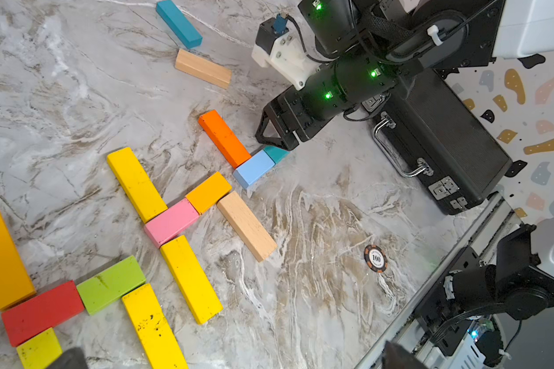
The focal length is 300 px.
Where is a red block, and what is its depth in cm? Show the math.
Position in the image: (41, 312)
Edge pixels: (34, 297), (50, 327)
Span in pixels = √((50 - 34)² + (327 - 297)²) = 34 px
Physical span ≈ 3.0 cm
Distance = focal length · physical span / span in pixels = 300 · 3.0 / 34 = 26.5 cm
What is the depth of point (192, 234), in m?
0.36
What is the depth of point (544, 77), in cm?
53.5
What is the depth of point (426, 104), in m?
0.56
